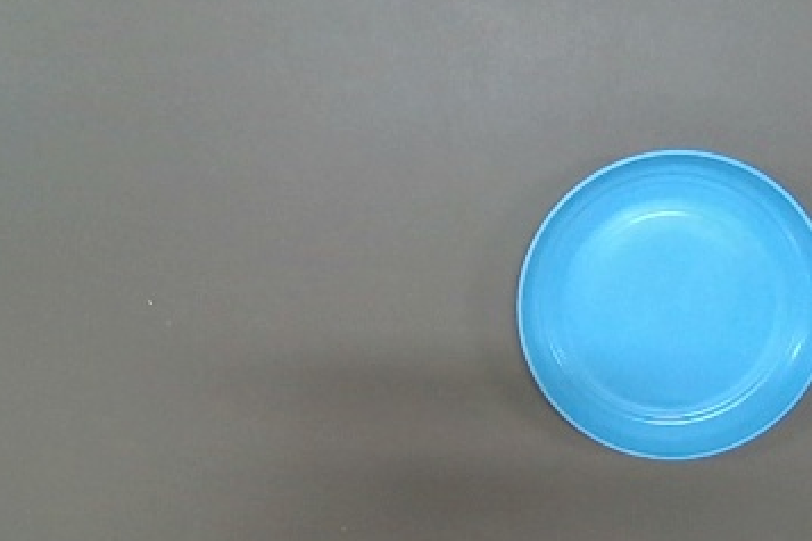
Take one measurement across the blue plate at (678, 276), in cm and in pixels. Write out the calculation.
True span ≈ 19.5 cm
Edges: (676, 151), (676, 458)
Span in the image = 458 - 151 = 307 px
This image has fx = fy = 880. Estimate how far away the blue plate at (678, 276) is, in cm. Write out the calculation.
Depth = focal length · true span / span in the image = 880 · 19.5 / 307 = 55.9 cm
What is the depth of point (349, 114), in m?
0.569
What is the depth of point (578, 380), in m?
0.567
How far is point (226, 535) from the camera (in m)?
0.604
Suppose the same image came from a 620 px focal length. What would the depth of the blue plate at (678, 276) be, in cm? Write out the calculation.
Depth = focal length · true span / span in the image = 620 · 19.5 / 307 = 39.4 cm
